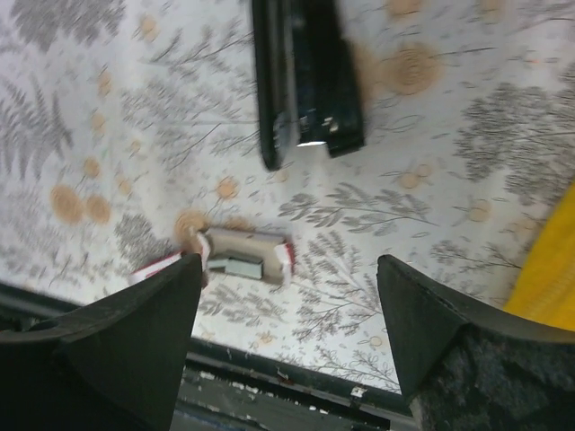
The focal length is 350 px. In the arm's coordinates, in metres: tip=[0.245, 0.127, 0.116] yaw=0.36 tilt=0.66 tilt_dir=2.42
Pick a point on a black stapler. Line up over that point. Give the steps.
Black stapler: pixel (308, 90)
Spot straight below the gripper: (344, 201)
Offset right in the picture ≈ -0.016 m
Offset up in the picture ≈ 0.073 m
Picture right, in the arm's axes = (cos(yaw), sin(yaw)) = (cos(0.36), sin(0.36)) = (0.936, 0.352)
Picture up, in the arm's axes = (-sin(yaw), cos(yaw)) = (-0.352, 0.936)
Move = offset right * picture right + offset up * picture up = -0.016 * (0.936, 0.352) + 0.073 * (-0.352, 0.936) = (-0.041, 0.063) m
Goal = tip + move = (0.245, 0.127) + (-0.041, 0.063) = (0.204, 0.190) m
Distance to move = sqrt((-0.041)^2 + 0.063^2) = 0.075 m
Lined up before the move (within 0.02 m)? 0.075 >= 0.02, so no
